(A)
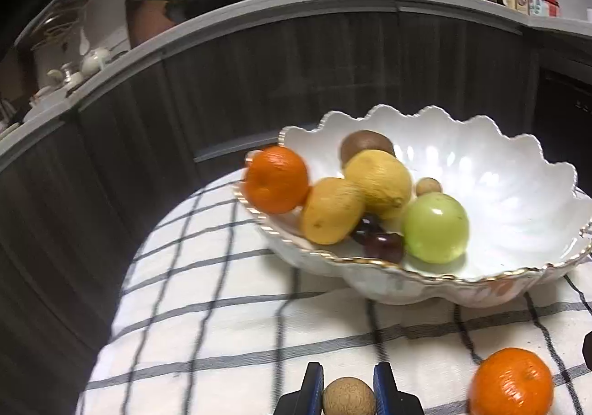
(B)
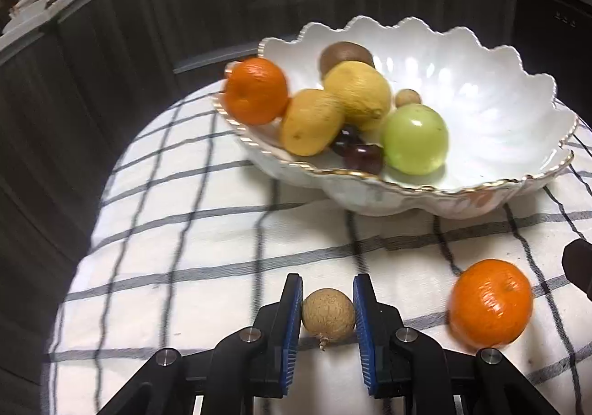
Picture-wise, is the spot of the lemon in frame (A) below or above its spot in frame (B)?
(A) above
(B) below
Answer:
(B) below
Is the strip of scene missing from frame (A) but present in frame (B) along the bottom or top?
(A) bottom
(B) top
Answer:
(A) bottom
